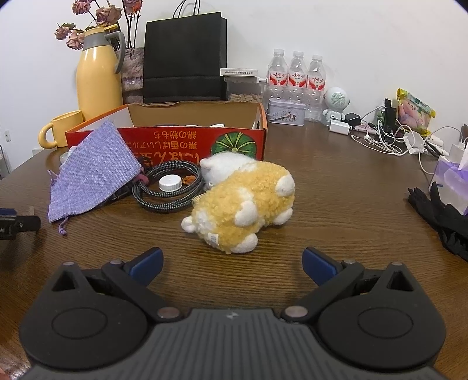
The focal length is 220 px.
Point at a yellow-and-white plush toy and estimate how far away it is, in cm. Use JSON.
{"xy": [243, 205], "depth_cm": 16.2}
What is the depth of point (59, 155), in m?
0.388
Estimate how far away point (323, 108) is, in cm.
63.7
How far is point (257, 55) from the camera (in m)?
0.601
